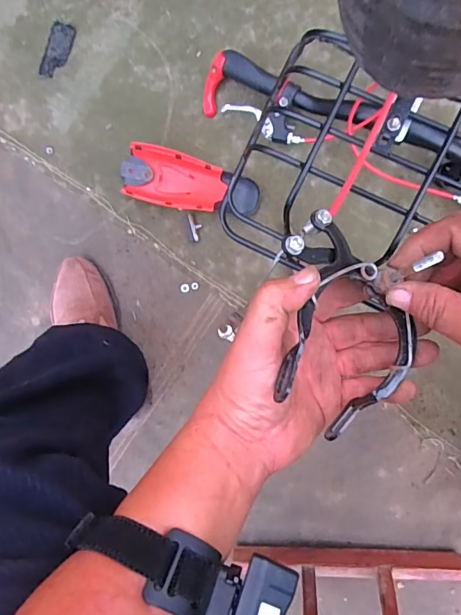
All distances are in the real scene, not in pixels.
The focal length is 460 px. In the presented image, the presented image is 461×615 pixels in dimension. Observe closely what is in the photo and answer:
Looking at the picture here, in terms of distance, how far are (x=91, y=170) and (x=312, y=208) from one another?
0.34 metres

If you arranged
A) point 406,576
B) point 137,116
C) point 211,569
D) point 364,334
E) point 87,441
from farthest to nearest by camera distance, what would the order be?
point 137,116
point 406,576
point 87,441
point 364,334
point 211,569

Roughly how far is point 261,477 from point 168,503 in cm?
6.2

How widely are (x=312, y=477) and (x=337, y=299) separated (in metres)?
0.44

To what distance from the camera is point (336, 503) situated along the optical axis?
26.27 inches

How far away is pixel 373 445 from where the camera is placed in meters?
0.66

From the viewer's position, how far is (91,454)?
39.0 cm

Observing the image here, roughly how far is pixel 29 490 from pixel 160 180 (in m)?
0.51

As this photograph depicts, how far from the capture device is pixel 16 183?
72.6 cm

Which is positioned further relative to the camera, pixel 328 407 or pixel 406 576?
pixel 406 576

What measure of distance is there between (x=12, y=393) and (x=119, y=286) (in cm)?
34.4

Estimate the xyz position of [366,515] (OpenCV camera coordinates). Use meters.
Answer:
(0.194, 0.297, 0.659)

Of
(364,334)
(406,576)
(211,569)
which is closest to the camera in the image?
(211,569)

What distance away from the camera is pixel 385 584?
0.61 metres

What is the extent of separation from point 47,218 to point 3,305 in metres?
0.15

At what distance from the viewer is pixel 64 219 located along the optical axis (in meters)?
0.71

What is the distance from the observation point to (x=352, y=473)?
0.66m

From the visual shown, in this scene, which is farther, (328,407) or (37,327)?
(37,327)

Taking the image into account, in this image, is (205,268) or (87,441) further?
(205,268)

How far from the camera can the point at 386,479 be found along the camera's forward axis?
654 mm

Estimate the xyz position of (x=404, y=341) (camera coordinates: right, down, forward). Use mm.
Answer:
(113, 22, 300)

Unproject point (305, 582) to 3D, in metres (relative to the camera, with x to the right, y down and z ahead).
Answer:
(0.101, 0.372, 0.627)

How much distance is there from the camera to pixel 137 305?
2.306 ft
